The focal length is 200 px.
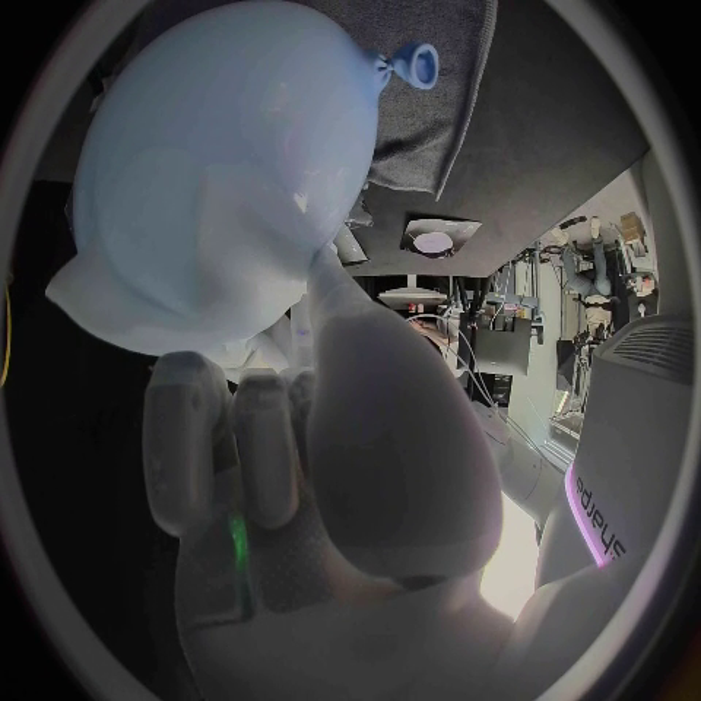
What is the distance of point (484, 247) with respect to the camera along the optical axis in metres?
0.350

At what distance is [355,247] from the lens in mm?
408

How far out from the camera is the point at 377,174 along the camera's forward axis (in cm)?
20.2

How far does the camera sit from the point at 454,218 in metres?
0.276

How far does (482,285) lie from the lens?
65.3 cm

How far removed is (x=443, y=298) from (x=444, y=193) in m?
1.318

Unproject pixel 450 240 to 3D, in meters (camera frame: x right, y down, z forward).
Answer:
(0.215, -0.180, 0.343)

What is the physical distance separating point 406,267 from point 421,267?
0.146 feet

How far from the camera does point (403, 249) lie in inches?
16.67

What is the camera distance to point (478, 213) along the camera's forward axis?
246mm

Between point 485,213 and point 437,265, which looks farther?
point 437,265

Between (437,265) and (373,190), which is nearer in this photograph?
(373,190)

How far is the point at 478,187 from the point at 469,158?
0.184ft

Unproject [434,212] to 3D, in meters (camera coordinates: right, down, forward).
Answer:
(0.147, -0.182, 0.274)

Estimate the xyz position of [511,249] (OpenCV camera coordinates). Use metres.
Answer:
(0.365, -0.178, 0.316)

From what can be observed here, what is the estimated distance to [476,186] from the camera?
0.624 ft

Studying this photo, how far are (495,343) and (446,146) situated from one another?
55.65 inches

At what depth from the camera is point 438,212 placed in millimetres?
269

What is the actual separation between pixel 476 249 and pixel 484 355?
1107 millimetres

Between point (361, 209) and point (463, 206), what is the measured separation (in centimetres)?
16.3
